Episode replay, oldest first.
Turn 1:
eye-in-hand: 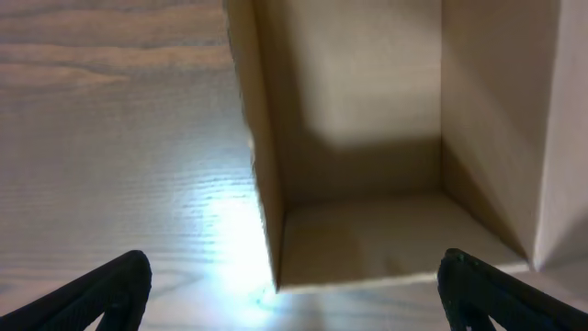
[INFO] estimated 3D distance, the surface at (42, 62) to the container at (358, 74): 24.0 cm
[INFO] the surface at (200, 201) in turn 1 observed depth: 25.6 cm
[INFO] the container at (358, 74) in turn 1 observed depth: 22.0 cm
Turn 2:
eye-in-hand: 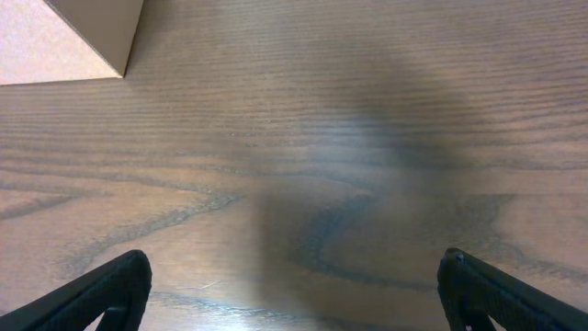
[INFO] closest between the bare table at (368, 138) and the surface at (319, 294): The surface at (319, 294)
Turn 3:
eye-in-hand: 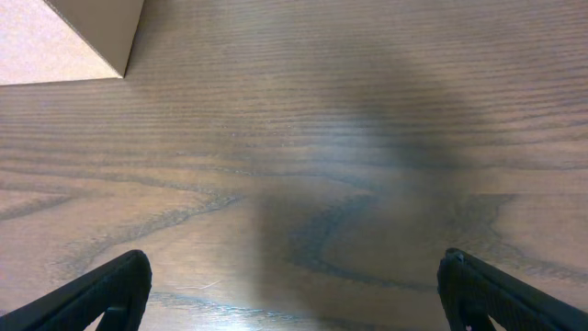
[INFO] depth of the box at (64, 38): 19.6 cm
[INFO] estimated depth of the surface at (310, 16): 23.5 cm
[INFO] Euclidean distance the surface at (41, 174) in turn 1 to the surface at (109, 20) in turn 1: 14.5 cm
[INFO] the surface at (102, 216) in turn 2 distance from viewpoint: 19.1 cm
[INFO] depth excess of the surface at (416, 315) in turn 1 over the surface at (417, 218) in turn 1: 7.6 cm
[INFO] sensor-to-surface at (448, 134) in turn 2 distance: 18.8 cm
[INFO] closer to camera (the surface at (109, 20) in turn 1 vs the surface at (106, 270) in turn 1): The surface at (106, 270) in turn 1
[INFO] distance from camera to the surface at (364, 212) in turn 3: 17.6 cm
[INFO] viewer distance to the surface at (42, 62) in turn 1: 22.6 cm
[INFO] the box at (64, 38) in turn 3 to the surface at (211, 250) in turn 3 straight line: 17.0 cm
